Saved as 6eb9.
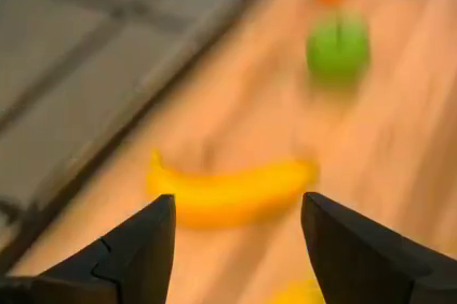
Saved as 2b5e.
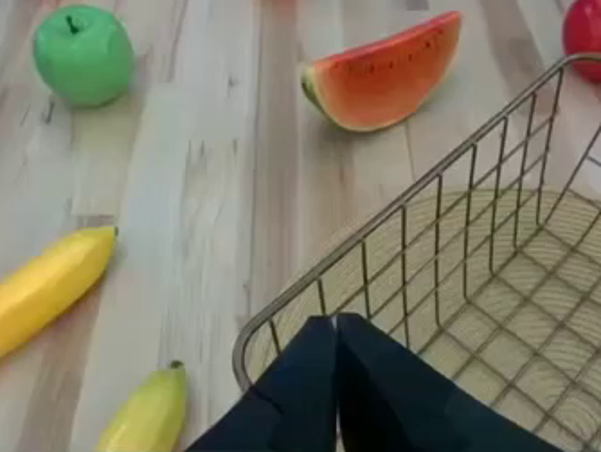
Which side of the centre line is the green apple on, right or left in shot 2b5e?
left
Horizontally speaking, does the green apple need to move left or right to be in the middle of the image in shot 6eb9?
left
